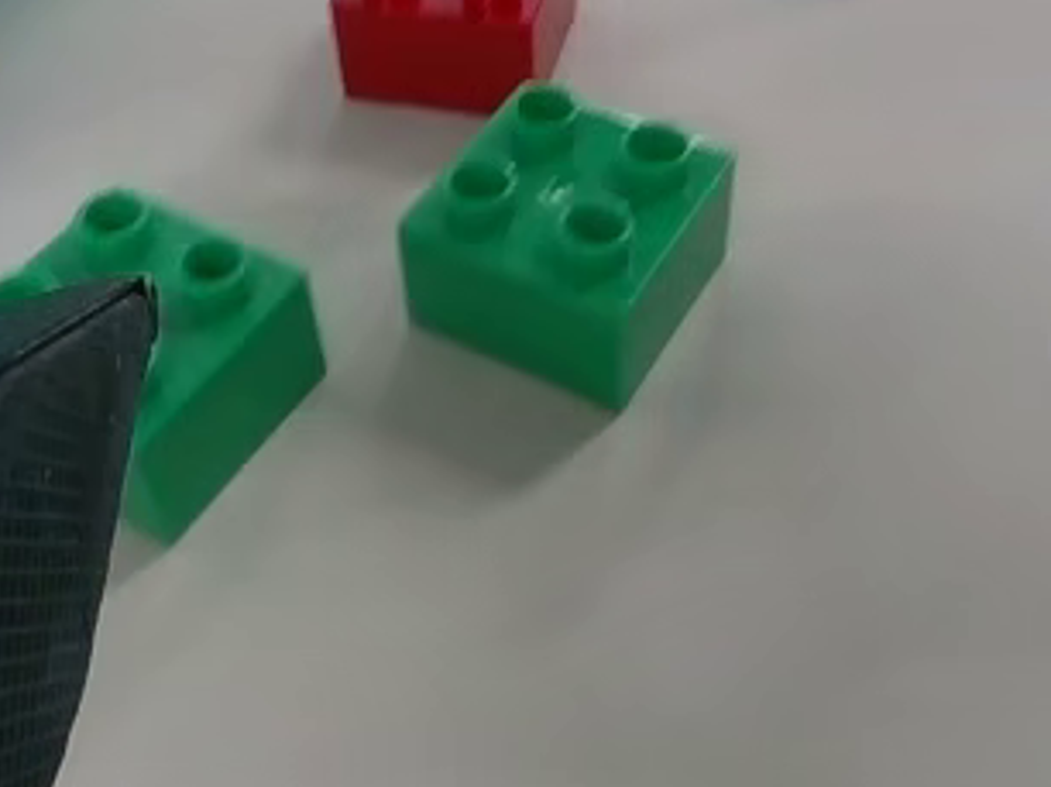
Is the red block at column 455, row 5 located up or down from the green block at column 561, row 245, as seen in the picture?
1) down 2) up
2) up
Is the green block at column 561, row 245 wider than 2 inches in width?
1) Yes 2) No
2) No
